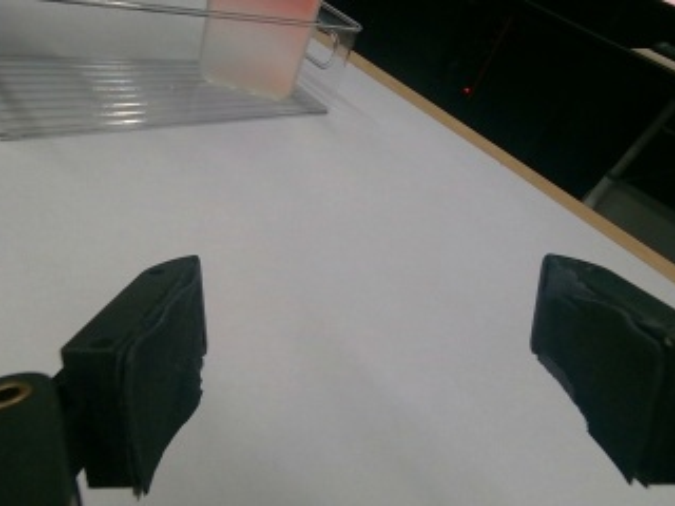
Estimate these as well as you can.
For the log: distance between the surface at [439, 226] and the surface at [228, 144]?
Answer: 15.3 cm
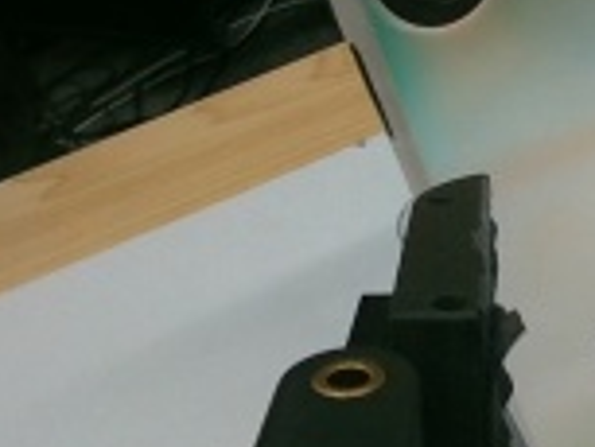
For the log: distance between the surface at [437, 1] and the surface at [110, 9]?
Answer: 166.9 cm
